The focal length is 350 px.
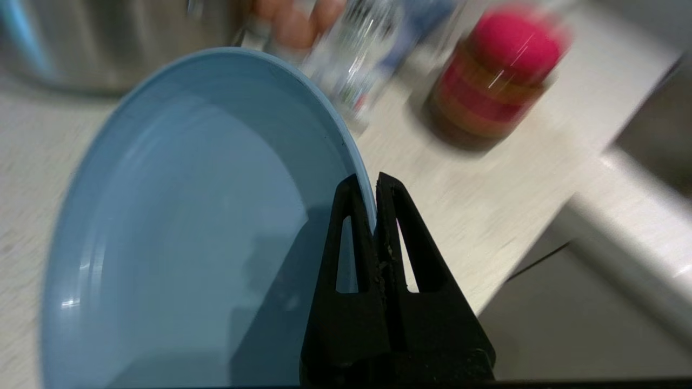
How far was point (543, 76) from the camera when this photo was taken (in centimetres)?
26.9

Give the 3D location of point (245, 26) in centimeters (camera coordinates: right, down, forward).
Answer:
(-10.3, -17.5, 35.2)

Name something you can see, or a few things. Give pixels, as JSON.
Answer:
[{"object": "countertop", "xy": [486, 216]}, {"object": "pale blue plate", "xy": [190, 243]}]

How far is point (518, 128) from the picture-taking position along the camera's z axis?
0.324 metres

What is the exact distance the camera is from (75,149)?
27.5 centimetres

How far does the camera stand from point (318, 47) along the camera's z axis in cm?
31.5

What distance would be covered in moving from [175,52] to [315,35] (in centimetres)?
12.5

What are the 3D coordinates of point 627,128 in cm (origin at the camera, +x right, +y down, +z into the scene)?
(30.0, -7.5, 36.9)

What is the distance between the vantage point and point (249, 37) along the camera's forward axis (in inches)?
14.15

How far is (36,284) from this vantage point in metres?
0.223

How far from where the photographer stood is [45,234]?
239 millimetres

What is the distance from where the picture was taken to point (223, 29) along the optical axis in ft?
1.042
